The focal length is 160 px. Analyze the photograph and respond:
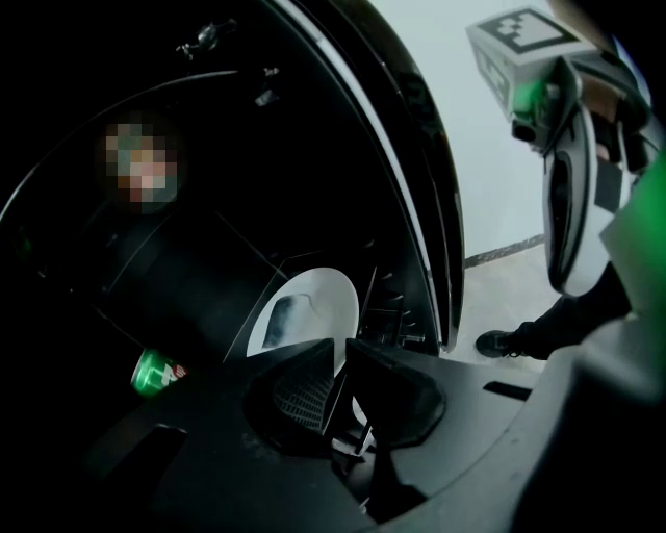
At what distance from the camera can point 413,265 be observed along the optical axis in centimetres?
20.7

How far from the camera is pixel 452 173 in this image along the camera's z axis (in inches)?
4.59

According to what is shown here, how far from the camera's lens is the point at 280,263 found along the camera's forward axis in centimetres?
33.6

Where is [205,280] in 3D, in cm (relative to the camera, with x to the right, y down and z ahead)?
(-23.9, 3.0, 24.1)

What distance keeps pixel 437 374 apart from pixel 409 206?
0.511 feet

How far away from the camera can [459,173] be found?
1.296ft

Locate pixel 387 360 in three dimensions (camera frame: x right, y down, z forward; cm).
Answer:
(2.6, 4.8, 7.0)

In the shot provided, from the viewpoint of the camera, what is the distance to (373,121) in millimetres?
102

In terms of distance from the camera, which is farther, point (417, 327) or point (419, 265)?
point (417, 327)

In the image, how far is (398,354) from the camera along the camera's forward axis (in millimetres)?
73

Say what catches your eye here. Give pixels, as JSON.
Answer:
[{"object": "green can", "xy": [156, 372]}, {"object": "white plate", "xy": [311, 307]}]

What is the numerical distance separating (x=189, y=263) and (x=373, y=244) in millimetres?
312

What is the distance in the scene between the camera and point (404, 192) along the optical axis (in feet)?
0.48

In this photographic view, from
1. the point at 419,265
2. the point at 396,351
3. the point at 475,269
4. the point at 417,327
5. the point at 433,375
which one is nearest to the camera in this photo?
the point at 433,375

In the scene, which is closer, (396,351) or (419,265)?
(396,351)

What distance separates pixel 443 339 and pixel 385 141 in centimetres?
58.9

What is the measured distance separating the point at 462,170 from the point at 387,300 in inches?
19.55

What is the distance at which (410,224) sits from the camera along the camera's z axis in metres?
0.16
